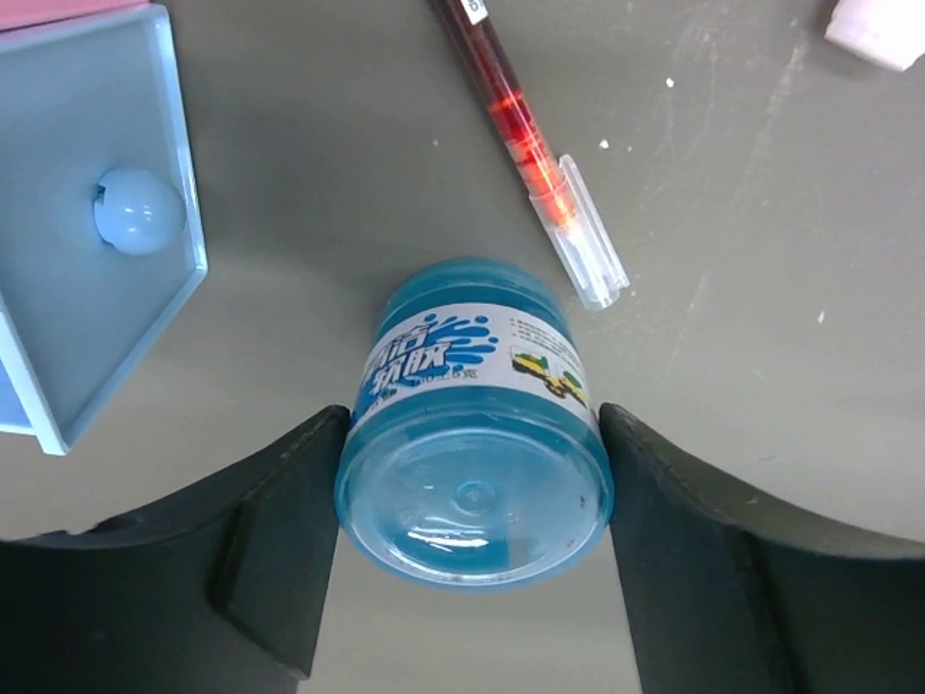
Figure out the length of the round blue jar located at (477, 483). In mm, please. 88 mm
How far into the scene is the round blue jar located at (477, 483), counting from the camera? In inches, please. 4.7 in
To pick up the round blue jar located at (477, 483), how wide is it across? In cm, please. 5.7 cm
